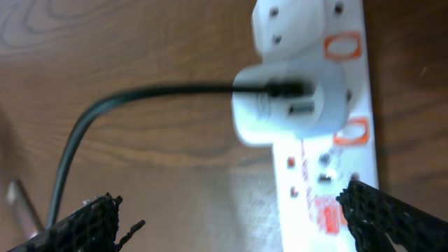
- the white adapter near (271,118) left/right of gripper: Right
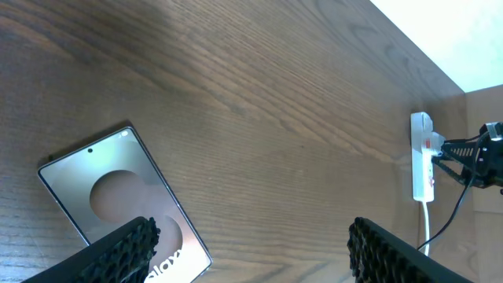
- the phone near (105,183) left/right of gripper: Left
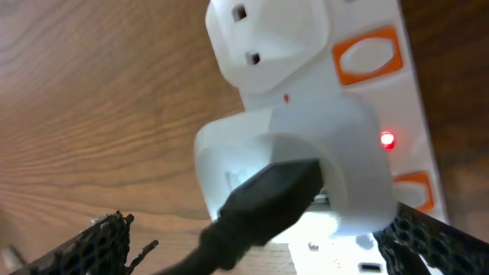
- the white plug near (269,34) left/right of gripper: Right
